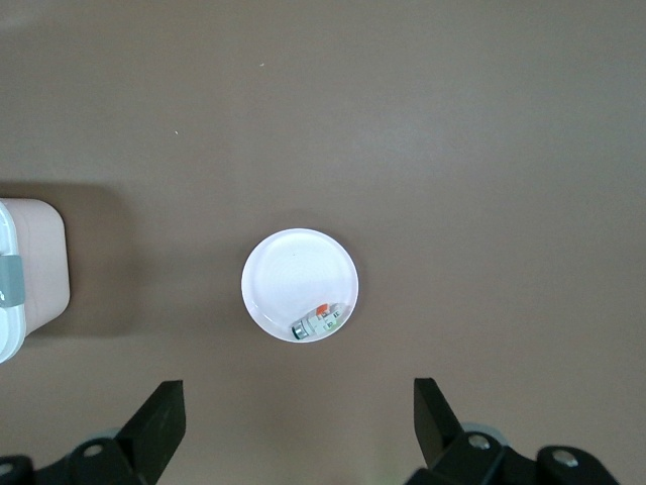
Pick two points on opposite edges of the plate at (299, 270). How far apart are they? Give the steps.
True span ~ 18.5 cm
Edge pixels: (241, 285), (357, 285)
Span in pixels = 357 - 241 = 116 px
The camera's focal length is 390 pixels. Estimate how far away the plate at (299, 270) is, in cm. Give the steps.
Distance from the camera = focal length * true span / span in pixels = 390 * 18.5 / 116 = 62.2 cm
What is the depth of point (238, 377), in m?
0.661
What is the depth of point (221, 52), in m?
0.586
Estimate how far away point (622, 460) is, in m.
0.661
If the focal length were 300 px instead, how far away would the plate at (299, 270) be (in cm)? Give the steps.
Distance from the camera = focal length * true span / span in pixels = 300 * 18.5 / 116 = 47.8 cm
